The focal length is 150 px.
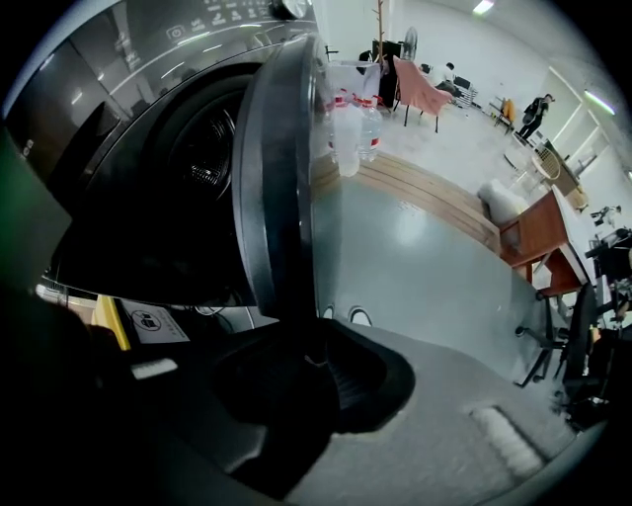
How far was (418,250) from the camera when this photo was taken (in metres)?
0.67

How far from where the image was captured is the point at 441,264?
0.63 m

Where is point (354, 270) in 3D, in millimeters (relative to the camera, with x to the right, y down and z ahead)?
(174, 101, 678)

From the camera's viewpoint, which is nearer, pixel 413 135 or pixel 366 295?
pixel 366 295

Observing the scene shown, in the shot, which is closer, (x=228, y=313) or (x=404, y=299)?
(x=404, y=299)

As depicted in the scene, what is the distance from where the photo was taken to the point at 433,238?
26.97 inches

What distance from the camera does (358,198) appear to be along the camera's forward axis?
81.7 cm

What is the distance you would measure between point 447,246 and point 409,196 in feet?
1.41

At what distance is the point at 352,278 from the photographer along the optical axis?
666mm

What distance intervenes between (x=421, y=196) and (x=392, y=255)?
581mm

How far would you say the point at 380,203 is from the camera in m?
0.79

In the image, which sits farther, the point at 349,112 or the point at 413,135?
the point at 413,135

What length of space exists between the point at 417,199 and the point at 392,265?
0.57 m

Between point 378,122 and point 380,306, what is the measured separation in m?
1.22

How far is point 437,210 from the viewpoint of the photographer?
83.4 centimetres

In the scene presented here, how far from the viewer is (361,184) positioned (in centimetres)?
85.6

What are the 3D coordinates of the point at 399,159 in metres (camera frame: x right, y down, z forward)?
(0.763, -0.819, 1.154)
